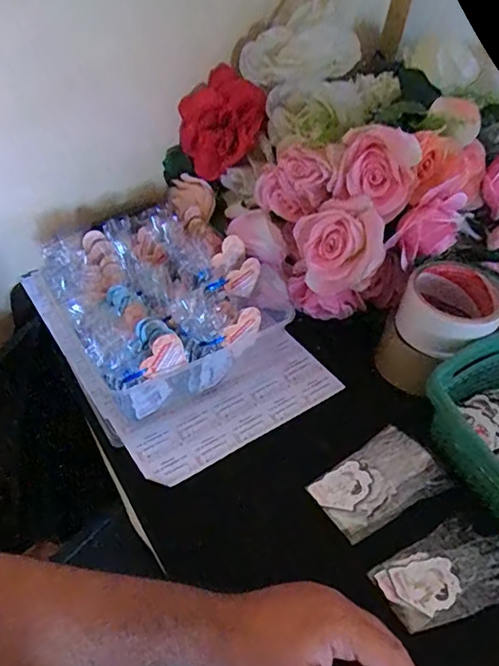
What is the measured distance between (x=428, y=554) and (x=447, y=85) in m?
0.459

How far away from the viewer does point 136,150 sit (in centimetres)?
75.8

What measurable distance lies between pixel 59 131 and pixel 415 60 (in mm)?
403

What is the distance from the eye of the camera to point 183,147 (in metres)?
0.614

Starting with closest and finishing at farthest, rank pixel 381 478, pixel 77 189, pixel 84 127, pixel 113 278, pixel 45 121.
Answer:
pixel 381 478 < pixel 113 278 < pixel 45 121 < pixel 84 127 < pixel 77 189

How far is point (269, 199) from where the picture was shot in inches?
21.26

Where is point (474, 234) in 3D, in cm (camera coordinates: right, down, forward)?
(23.7, -10.3, 56.3)

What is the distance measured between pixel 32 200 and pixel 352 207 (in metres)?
0.453

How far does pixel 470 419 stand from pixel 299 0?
0.453 meters

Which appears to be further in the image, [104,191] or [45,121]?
[104,191]

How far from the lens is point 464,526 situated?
42.2 centimetres

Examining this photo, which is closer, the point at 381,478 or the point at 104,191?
the point at 381,478

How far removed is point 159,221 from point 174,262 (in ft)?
0.209

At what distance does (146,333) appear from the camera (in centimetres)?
45.2

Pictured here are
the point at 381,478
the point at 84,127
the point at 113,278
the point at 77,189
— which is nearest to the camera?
the point at 381,478

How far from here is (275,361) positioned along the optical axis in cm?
55.0

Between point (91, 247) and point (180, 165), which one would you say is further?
point (180, 165)

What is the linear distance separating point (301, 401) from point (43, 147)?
420mm

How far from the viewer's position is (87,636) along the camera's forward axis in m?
0.305

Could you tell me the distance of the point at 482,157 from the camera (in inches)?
20.95

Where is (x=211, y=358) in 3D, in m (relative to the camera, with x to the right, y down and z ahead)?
(-0.035, 0.023, 0.473)

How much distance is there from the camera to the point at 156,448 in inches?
18.35

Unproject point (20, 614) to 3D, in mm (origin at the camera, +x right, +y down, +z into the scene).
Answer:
(-141, 174, 304)
